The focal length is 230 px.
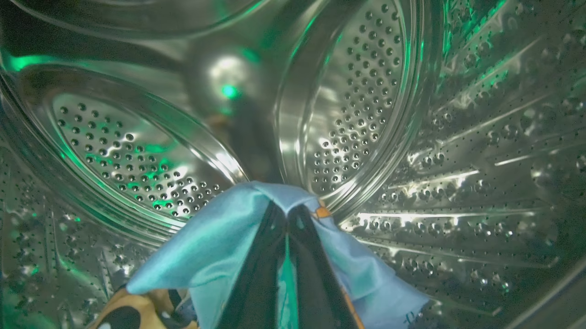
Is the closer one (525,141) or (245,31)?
(525,141)

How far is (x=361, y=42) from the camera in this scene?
29.3 centimetres

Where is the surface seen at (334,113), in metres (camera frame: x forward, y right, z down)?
(0.323, 0.064, -0.065)

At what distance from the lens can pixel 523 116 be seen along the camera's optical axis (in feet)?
0.619

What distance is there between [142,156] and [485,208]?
0.413 metres

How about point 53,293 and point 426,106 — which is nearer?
point 53,293

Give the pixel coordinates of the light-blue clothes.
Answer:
(219, 247)

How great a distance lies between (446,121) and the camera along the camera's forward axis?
272mm

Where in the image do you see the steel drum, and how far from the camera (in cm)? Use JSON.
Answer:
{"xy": [366, 114], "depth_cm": 33.0}

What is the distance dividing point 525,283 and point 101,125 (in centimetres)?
47.2

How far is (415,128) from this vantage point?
31.8 centimetres

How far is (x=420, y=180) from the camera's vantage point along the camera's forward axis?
0.295m

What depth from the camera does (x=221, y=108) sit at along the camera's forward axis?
0.280m

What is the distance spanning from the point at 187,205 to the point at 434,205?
0.348m

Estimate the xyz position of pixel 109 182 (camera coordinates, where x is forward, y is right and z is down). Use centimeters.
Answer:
(31.6, -26.1, 3.4)

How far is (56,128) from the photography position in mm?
272

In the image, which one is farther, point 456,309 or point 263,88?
point 263,88

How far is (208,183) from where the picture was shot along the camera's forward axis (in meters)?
0.339

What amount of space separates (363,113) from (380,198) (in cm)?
13.4
